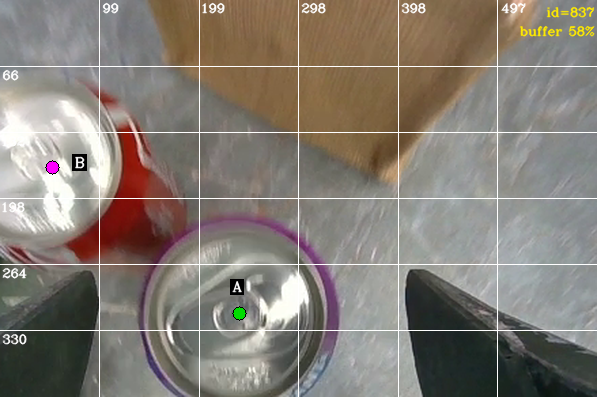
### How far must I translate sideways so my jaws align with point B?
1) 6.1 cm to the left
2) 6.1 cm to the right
1)

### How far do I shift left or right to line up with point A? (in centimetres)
0.3 cm to the left

